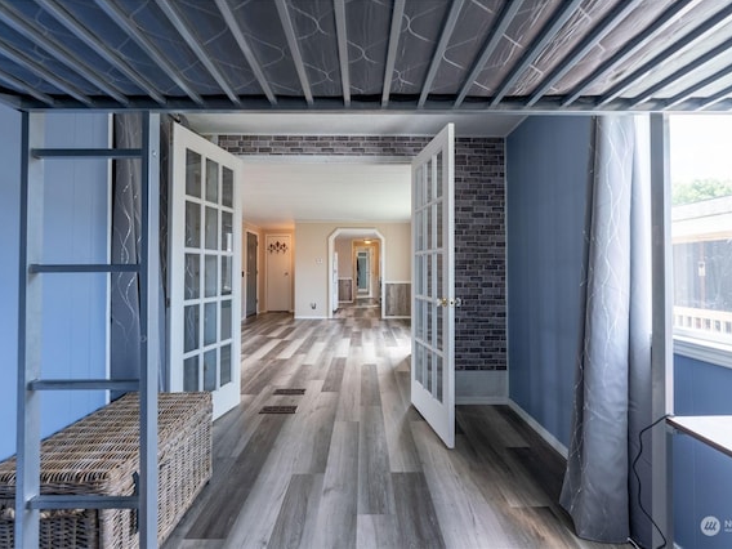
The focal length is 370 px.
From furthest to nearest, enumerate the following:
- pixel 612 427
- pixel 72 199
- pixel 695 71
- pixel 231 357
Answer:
pixel 231 357 > pixel 72 199 > pixel 612 427 > pixel 695 71

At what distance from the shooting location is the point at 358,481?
2096 mm

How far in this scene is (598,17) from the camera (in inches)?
33.1

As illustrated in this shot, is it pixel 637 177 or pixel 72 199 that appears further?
pixel 72 199

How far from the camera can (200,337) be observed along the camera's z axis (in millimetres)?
2902

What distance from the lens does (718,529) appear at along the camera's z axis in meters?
1.37

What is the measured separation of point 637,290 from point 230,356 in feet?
9.75

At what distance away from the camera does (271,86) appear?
1.17 metres

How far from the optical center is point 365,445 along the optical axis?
2.52 m

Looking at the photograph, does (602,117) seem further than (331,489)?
No

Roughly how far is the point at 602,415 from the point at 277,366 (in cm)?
375

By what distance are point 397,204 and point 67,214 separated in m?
5.38

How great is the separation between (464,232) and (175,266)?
2.32m

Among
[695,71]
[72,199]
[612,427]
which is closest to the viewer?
[695,71]

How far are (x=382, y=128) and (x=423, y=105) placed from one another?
2080mm

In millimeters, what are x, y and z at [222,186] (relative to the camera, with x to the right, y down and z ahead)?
(-1193, -739, 3175)

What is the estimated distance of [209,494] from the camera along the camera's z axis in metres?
2.02

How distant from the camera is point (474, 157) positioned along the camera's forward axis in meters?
3.31

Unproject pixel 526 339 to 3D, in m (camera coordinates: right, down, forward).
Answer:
(1.28, 0.52, 2.90)

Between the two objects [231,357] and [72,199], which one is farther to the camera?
[231,357]

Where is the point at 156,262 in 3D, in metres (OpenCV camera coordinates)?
(-0.69, -0.04, 1.27)

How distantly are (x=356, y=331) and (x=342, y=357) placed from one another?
7.11 feet

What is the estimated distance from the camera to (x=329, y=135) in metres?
3.37
